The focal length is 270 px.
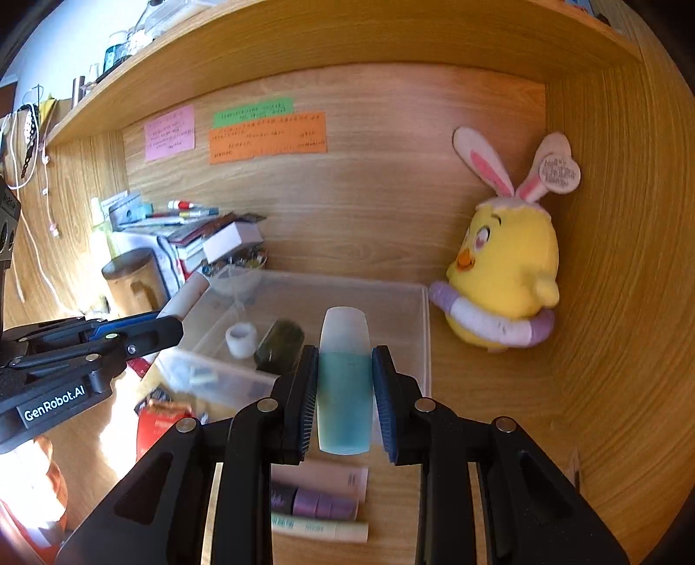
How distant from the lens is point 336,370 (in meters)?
0.11

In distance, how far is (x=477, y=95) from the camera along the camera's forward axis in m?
0.26

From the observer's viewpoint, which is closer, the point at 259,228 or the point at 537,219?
the point at 537,219

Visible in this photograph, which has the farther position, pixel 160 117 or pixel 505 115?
pixel 160 117

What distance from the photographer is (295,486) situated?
0.16 m

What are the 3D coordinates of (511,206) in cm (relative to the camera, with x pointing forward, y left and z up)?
(23.8, -18.2, 8.9)

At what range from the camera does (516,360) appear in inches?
10.72

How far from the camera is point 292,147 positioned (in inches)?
13.84

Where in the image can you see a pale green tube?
(319, 528)

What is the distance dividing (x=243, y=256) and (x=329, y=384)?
1.122 ft

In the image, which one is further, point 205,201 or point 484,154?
point 205,201

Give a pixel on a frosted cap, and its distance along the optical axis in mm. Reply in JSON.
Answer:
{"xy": [345, 332], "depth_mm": 124}

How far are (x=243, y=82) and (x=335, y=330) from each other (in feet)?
1.34

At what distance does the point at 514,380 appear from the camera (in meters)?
0.25

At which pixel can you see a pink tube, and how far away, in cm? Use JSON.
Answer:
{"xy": [322, 476], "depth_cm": 17.2}

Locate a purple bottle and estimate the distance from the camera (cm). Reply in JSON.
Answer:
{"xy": [315, 502], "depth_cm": 14.2}

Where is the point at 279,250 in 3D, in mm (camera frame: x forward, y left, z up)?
(439, 106, 64)

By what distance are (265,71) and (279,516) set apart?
19.02 inches

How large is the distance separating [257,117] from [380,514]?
1.612 feet

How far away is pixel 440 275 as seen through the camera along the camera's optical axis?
40.3 centimetres

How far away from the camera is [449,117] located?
0.930ft
